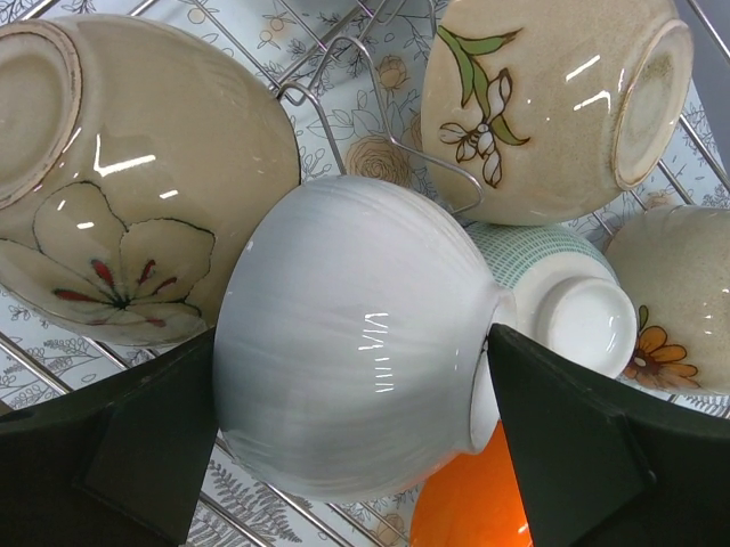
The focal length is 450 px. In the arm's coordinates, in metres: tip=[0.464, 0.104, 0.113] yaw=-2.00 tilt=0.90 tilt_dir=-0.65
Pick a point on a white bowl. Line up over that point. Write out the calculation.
White bowl: pixel (354, 389)
Where the gripper would land: (361, 336)
Gap right in the image ~ -0.012 m
Gap up in the image ~ -0.008 m
Image right, in the arm's axes = (cos(yaw), sin(yaw)) = (cos(-2.00), sin(-2.00)) = (-0.416, -0.909)
Image up, in the arm's axes = (-sin(yaw), cos(yaw)) = (0.909, -0.416)
Move = gap right * image right + gap up * image up = -0.012 * (-0.416, -0.909) + (-0.008) * (0.909, -0.416) = (-0.002, 0.014) m
Goal = tip + move = (0.464, 0.104) + (-0.002, 0.014) = (0.462, 0.118) m
Length of the move = sqrt((-0.002)**2 + 0.014**2) = 0.014 m
Lined up to begin with (within 0.02 m)? 0.014 < 0.02, so yes
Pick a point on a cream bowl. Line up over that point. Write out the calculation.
Cream bowl: pixel (126, 181)
Where the gripper would land: (361, 336)
Gap right in the image ~ -0.067 m
Gap up in the image ~ 0.043 m
Image right, in the arm's axes = (cos(yaw), sin(yaw)) = (cos(-2.00), sin(-2.00)) = (-0.416, -0.909)
Image up, in the arm's axes = (-sin(yaw), cos(yaw)) = (0.909, -0.416)
Move = gap right * image right + gap up * image up = -0.067 * (-0.416, -0.909) + 0.043 * (0.909, -0.416) = (0.067, 0.043) m
Goal = tip + move = (0.464, 0.104) + (0.067, 0.043) = (0.531, 0.147) m
Length of the move = sqrt(0.067**2 + 0.043**2) = 0.080 m
Lined up to begin with (within 0.02 m)? 0.080 >= 0.02, so no
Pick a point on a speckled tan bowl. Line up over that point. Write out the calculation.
Speckled tan bowl: pixel (537, 115)
Where the gripper would land: (361, 336)
Gap right in the image ~ 0.057 m
Gap up in the image ~ 0.075 m
Image right, in the arm's axes = (cos(yaw), sin(yaw)) = (cos(-2.00), sin(-2.00)) = (-0.416, -0.909)
Image up, in the arm's axes = (-sin(yaw), cos(yaw)) = (0.909, -0.416)
Move = gap right * image right + gap up * image up = 0.057 * (-0.416, -0.909) + 0.075 * (0.909, -0.416) = (0.044, -0.083) m
Goal = tip + move = (0.464, 0.104) + (0.044, -0.083) = (0.508, 0.021) m
Length of the move = sqrt(0.044**2 + (-0.083)**2) = 0.094 m
Lined up to begin with (within 0.02 m)? 0.094 >= 0.02, so no
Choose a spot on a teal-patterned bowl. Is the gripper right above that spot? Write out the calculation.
Teal-patterned bowl: pixel (537, 256)
Where the gripper would land: (361, 336)
Gap right in the image ~ 0.089 m
Gap up in the image ~ 0.029 m
Image right, in the arm's axes = (cos(yaw), sin(yaw)) = (cos(-2.00), sin(-2.00)) = (-0.416, -0.909)
Image up, in the arm's axes = (-sin(yaw), cos(yaw)) = (0.909, -0.416)
Move = gap right * image right + gap up * image up = 0.089 * (-0.416, -0.909) + 0.029 * (0.909, -0.416) = (-0.011, -0.093) m
Goal = tip + move = (0.464, 0.104) + (-0.011, -0.093) = (0.453, 0.011) m
Length of the move = sqrt((-0.011)**2 + (-0.093)**2) = 0.094 m
Lined up (within 0.02 m)? 0.094 >= 0.02, so no
